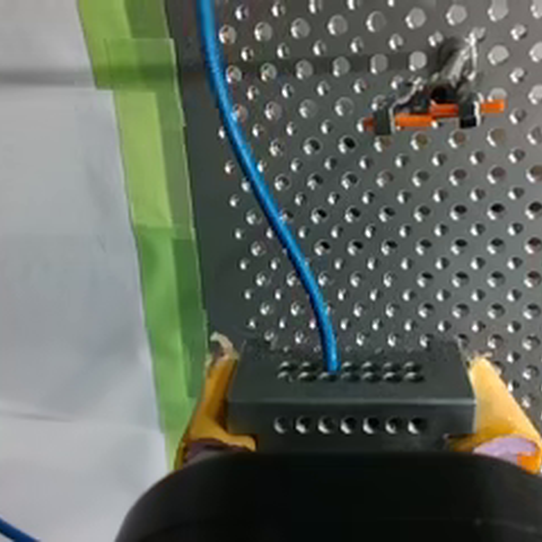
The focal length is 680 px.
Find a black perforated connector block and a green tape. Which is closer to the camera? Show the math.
Black perforated connector block: pixel (398, 400), depth ≈ 10.7 cm
Green tape: pixel (125, 23), depth ≈ 37.0 cm
Depths: 10.7 < 37.0
Closer to the camera: black perforated connector block
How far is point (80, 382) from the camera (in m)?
0.490
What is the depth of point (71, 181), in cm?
42.2
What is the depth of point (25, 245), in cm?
45.3
